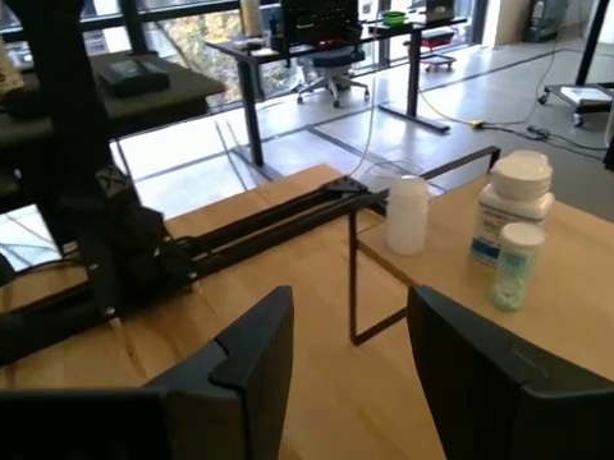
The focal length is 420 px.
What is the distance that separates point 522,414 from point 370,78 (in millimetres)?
4415

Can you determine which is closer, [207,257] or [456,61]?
[207,257]

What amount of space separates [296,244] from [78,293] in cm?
30.0

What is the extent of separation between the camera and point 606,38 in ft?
12.720

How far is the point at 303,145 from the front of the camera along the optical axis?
9.939 ft

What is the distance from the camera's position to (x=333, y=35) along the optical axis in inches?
86.43

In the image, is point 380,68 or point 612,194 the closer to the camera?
point 612,194

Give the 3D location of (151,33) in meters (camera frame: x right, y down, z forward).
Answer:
(-1.222, -1.546, 3.272)

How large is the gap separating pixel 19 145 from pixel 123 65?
1.157 feet

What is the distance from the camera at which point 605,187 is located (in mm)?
2263

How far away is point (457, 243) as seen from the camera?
357 mm

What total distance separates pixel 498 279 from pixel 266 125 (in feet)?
10.686

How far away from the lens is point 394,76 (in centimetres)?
421.5

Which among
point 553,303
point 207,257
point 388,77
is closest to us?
point 553,303

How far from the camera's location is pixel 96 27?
292.6 centimetres

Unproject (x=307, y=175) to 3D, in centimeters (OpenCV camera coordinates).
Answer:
(0.2, -10.5, 80.3)

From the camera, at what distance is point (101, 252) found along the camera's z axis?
515 millimetres

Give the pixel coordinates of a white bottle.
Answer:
(408, 210)
